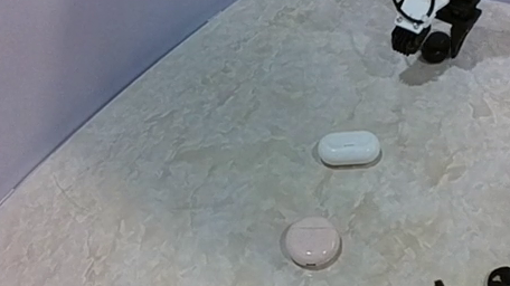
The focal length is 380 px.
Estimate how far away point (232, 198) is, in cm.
40.1
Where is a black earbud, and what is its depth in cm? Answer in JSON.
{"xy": [502, 277], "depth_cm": 26.9}
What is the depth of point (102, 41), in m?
0.559
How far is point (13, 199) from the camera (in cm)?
45.4
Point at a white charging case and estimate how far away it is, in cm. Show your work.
Position in the image: (341, 148)
Edges: (318, 150), (379, 146)
Size in the image = √((379 - 318)² + (150 - 146)²) = 61 px
Actual size ≈ 6.7 cm
Depth = focal length × actual size / size in the image = 380 × 6.7 / 61 = 41.7 cm
